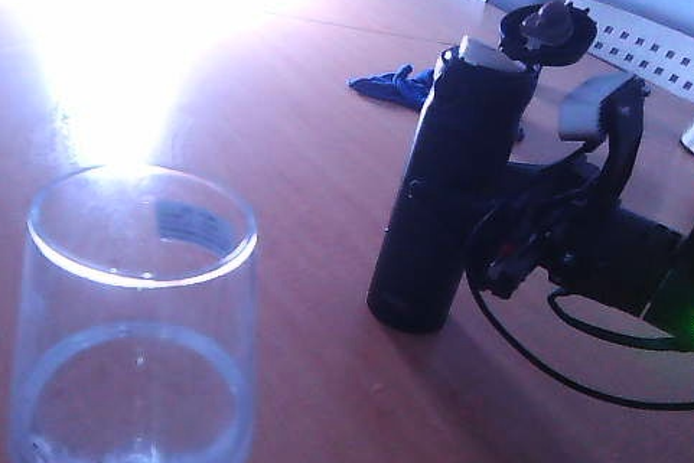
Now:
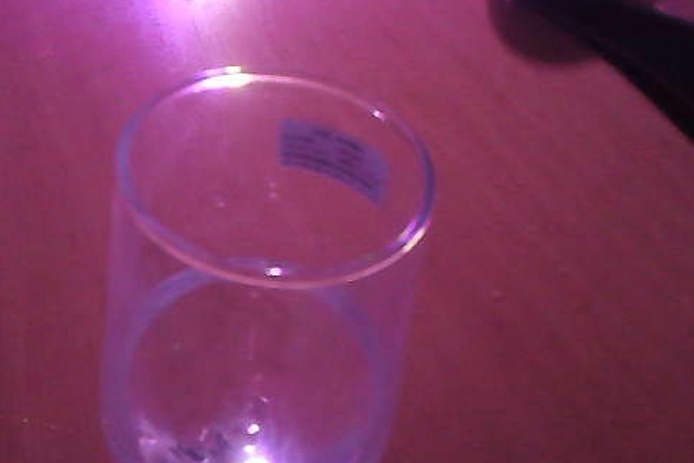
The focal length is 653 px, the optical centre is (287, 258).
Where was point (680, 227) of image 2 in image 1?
[529, 328]
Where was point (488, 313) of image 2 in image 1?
[369, 403]
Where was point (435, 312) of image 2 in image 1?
[322, 403]
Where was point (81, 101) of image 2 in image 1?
[1, 230]
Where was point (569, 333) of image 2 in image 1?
[438, 418]
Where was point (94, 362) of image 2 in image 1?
[0, 459]
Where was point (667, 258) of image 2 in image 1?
[519, 354]
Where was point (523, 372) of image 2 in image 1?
[399, 452]
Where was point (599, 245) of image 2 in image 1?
[462, 345]
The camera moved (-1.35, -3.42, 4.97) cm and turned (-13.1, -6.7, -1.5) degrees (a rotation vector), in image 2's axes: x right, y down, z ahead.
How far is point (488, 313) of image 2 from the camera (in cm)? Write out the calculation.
Same point in image 1: (369, 403)
Lens distortion: small
Without the rotation = (369, 403) rotated by (13.1, 6.7, 1.5) degrees = (443, 256)
Shift in y = 256 − 313 = -57 px
Pixels from centre = 256 − 258 = -2 px
Depth = (focal length × move down − pixels from centre × move ahead) / shift = (653 × (-3.42) − (-2) × 4.97) / (-57) = (-2233.26 − (-9.94)) / (-57) = -2223.32 / (-57) = 39.0 cm
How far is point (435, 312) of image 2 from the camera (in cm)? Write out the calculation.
Same point in image 1: (322, 403)
Lens distortion: small
Without the rotation = (322, 403) rotated by (13.1, 6.7, 1.5) degrees = (396, 254)
Shift in y = 254 − 312 = -58 px
Pixels from centre = 254 − 258 = -4 px
Depth = (focal length × move down − pixels from centre × move ahead) / shift = (653 × (-3.42) − (-4) × 4.97) / (-58) = (-2233.26 − (-19.88)) / (-58) = -2213.38 / (-58) = 38.2 cm
